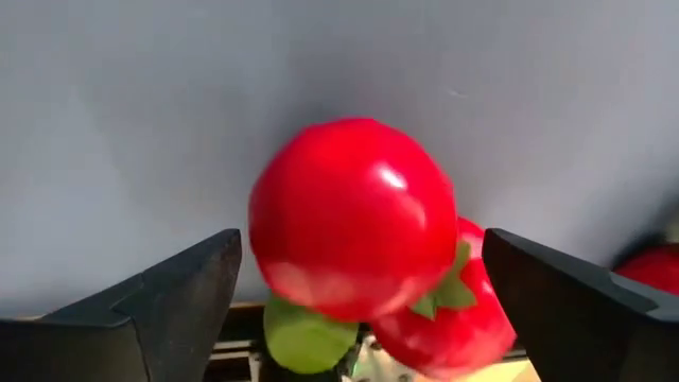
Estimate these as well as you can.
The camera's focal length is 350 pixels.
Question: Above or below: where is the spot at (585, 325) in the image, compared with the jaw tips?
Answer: below

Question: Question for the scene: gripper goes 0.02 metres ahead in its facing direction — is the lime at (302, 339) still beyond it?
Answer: yes

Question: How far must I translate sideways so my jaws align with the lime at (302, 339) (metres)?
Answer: 0.028 metres to the left

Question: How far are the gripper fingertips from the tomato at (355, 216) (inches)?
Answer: about 0.6 inches

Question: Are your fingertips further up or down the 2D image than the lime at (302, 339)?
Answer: up

